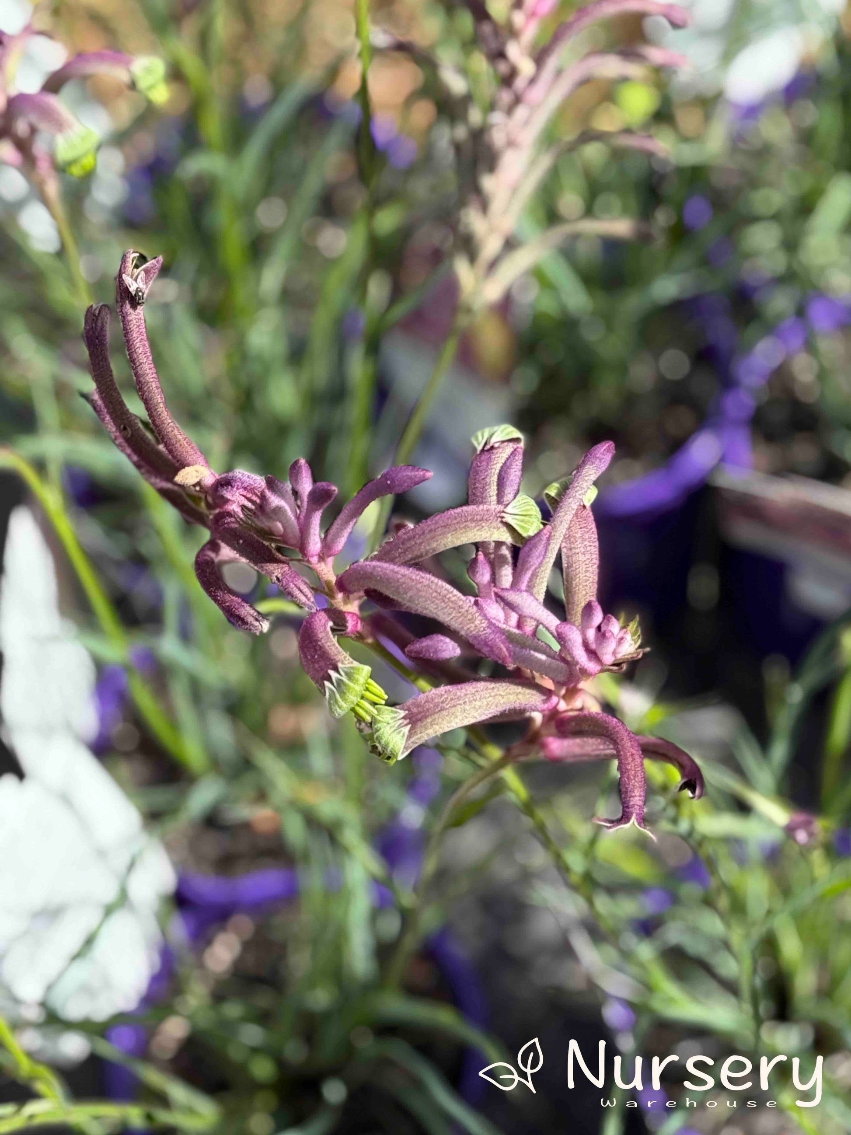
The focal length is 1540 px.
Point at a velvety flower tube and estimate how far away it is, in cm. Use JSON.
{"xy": [143, 357], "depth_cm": 25.8}
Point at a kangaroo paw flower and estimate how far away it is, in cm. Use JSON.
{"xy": [451, 713], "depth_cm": 25.7}
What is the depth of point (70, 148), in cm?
32.3
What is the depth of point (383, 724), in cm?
25.1
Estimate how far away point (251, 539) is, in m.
0.26
